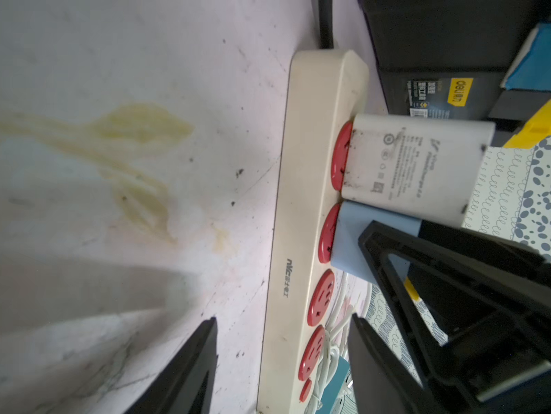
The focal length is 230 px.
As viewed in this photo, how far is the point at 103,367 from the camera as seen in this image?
0.079 meters

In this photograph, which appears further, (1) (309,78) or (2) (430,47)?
(2) (430,47)

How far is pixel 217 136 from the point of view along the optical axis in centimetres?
9.2

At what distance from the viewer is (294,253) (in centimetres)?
13.8

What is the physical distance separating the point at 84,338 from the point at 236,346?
88mm

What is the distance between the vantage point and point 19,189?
2.09 inches

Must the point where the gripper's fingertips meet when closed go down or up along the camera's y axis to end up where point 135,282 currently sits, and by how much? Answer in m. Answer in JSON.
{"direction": "up", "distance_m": 0.025}

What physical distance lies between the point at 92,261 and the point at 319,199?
0.095 m

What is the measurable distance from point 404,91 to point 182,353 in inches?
11.30

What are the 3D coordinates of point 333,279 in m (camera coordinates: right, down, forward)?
(0.042, 0.048, 0.166)

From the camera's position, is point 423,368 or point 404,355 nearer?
point 423,368

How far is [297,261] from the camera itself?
0.452 feet

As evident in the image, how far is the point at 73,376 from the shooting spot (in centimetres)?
7.3

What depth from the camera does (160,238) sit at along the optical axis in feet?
0.274

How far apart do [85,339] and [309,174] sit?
105 mm

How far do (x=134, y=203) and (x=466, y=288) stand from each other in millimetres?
127

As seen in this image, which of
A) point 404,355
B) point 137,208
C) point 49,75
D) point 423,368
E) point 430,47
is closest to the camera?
point 49,75

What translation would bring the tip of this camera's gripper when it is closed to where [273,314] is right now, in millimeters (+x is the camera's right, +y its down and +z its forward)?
(-5, 19, 61)

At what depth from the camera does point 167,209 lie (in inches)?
3.26

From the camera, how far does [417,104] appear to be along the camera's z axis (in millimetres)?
256

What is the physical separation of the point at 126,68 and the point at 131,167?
0.98 inches

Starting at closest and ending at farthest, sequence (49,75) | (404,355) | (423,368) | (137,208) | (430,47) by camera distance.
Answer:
(49,75) < (137,208) < (423,368) < (430,47) < (404,355)

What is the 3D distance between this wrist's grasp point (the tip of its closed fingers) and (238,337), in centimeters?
5.7

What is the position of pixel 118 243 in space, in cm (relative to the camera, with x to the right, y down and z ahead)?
(-4.8, 1.0, 7.3)

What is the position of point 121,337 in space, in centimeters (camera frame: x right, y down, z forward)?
(-5.2, 4.1, 8.1)

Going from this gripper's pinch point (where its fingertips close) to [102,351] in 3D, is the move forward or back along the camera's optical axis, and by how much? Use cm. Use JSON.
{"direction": "back", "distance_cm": 1.9}

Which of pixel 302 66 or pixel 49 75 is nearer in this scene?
pixel 49 75
